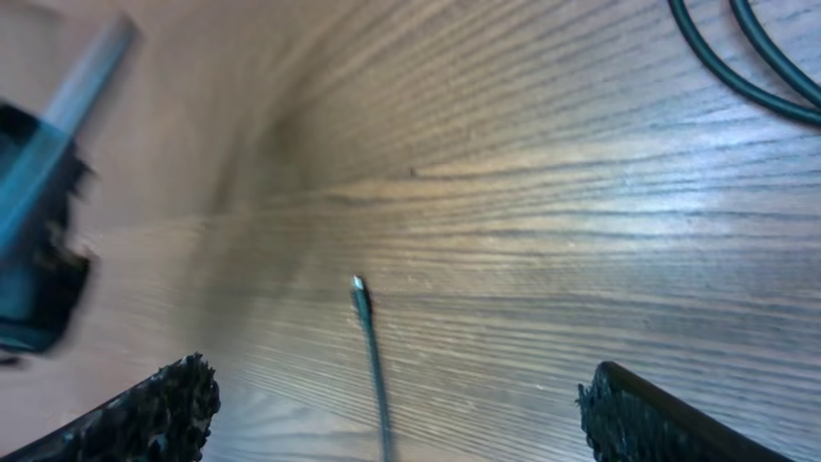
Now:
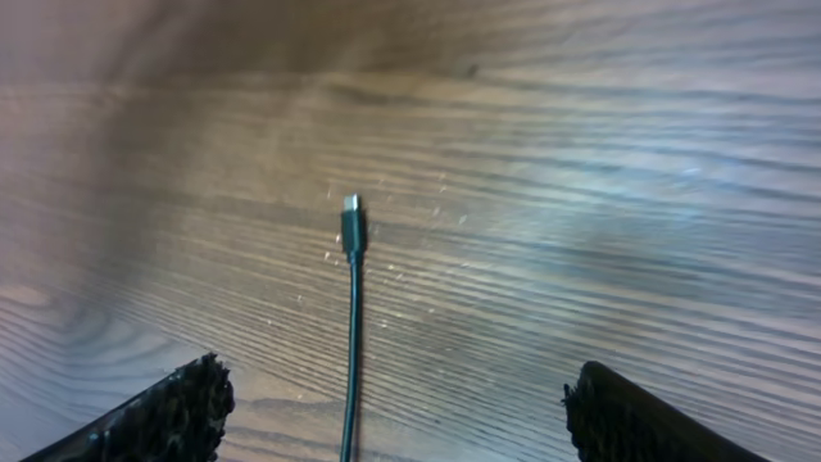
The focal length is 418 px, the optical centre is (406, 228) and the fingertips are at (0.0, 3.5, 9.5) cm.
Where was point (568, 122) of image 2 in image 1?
[482, 201]
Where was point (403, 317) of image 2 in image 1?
[406, 362]
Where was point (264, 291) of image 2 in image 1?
[318, 353]
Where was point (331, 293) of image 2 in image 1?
[359, 349]
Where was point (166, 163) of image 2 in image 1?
[242, 268]
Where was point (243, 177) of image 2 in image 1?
[289, 272]
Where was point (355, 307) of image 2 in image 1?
[373, 357]
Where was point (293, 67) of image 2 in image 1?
[303, 186]
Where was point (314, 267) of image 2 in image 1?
[345, 332]
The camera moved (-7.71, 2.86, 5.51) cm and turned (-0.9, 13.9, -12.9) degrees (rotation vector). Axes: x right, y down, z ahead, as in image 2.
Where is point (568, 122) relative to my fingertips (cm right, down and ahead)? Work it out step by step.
Same point in image 1: (482, 201)
Lens distortion: small
Without the rotation = (482, 201) rotated by (0.9, -13.9, 12.9) degrees = (385, 201)
Shift in x = 385 - 568 = -183 px
Pixels from centre = 385 - 406 = -21 px
Depth = (focal length * move right - pixels from centre * move ahead) / shift = (418 * (-7.71) - (-21) * 5.51) / (-183) = (-3222.78 - (-115.71)) / (-183) = -3107.07 / (-183) = 17.0 cm
Right of the camera = (x - centre x) * depth / focal length = (568 - 406) * 17.0 / 418 = 6.6 cm
Down from the camera = (y - centre y) * depth / focal length = (122 - 228) * 17.0 / 418 = -4.3 cm
Offset = (right, down, depth) - fingertips = (6.6, -4.3, 17.0) - (0.0, 3.5, 9.5) = (6.6, -7.8, 7.5) cm
Would closing now pinch that exact spot? no
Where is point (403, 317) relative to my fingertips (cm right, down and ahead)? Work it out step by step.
Same point in image 1: (406, 362)
Lens distortion: small
Without the rotation = (406, 362) rotated by (0.9, -13.9, 12.9) degrees = (273, 345)
Shift in x = 273 - 403 = -130 px
Pixels from centre = 273 - 406 = -133 px
Depth = (focal length * move right - pixels from centre * move ahead) / shift = (418 * (-7.71) - (-133) * 5.51) / (-130) = (-3222.78 - (-732.83)) / (-130) = -2489.95 / (-130) = 19.2 cm
Right of the camera = (x - centre x) * depth / focal length = (403 - 406) * 19.2 / 418 = -0.1 cm
Down from the camera = (y - centre y) * depth / focal length = (317 - 228) * 19.2 / 418 = 4.1 cm
Offset = (right, down, depth) - fingertips = (-0.1, 4.1, 19.2) - (0.0, 3.5, 9.5) = (-0.1, 0.6, 9.7) cm
Would closing now pinch that exact spot? no
